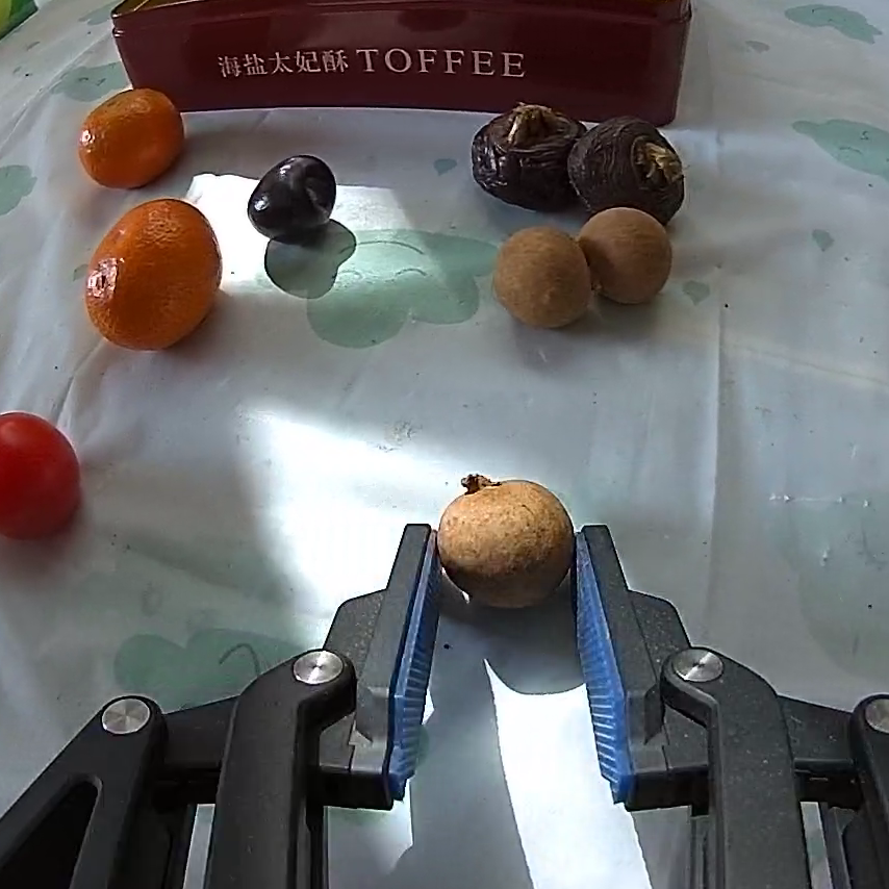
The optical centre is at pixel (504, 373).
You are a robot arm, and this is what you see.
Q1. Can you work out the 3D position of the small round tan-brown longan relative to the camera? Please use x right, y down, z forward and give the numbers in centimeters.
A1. (0.0, 2.7, 10.9)

